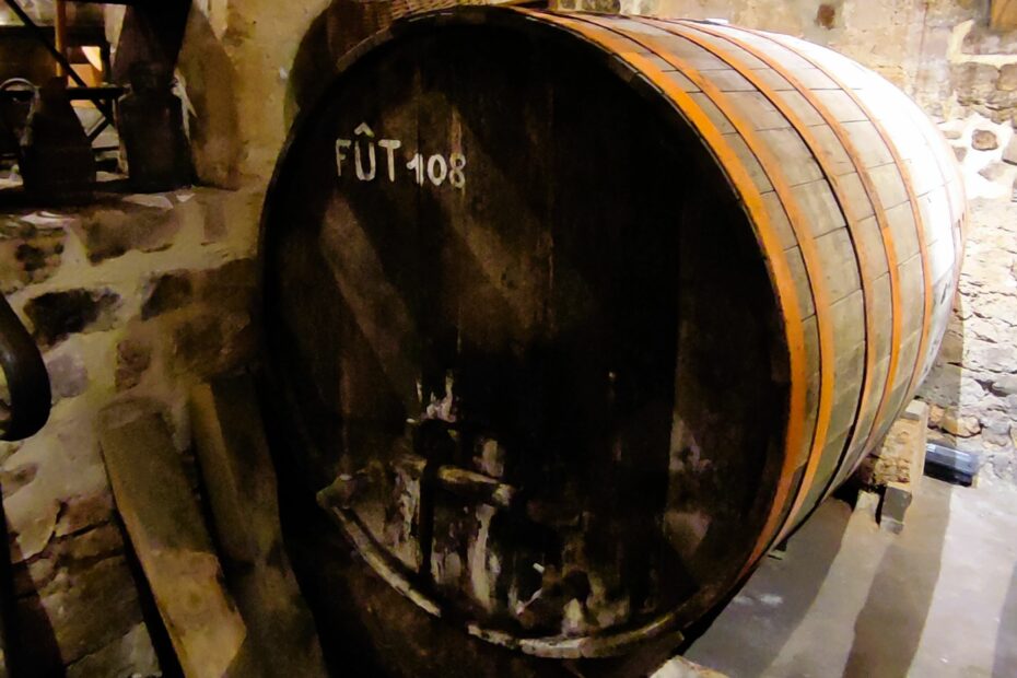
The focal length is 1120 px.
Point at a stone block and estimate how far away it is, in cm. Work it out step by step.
Location: (127, 230)
Edges: (79, 235), (180, 222)
Size in pixels = √((180 − 79)² + (235 − 222)²) = 102 px
Real size ≈ 31.5 cm
Depth = focal length × real size ÷ size in pixels = 1120 × 31.5 ÷ 102 = 345.9 cm
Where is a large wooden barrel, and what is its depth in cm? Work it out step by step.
Location: (595, 308)
Edges: (289, 434), (950, 161)
Size in pixels = √((950 − 289)² + (434 − 161)²) = 715 px
Real size ≈ 195.4 cm
Depth = focal length × real size ÷ size in pixels = 1120 × 195.4 ÷ 715 = 306.1 cm
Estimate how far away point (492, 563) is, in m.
3.296
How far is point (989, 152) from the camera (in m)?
4.758
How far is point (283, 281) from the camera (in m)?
3.585
